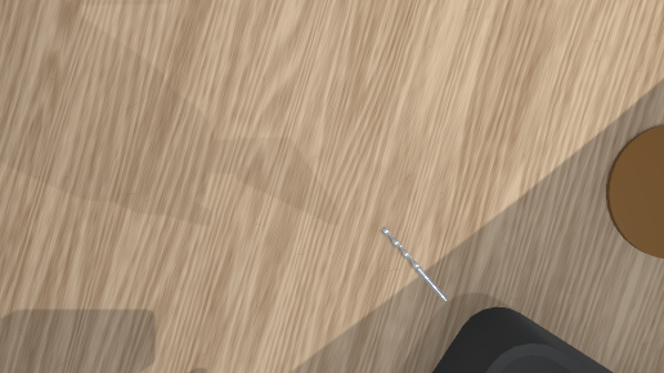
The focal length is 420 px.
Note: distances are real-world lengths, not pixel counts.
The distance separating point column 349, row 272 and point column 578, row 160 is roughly 17.6 cm.
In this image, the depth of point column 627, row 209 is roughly 27.7 cm.
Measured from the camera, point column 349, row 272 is 29.4 cm away.
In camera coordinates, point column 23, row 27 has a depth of 29.4 cm.
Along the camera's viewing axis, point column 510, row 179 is 28.4 cm out.
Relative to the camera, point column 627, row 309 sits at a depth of 28.5 cm.
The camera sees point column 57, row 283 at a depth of 30.5 cm.
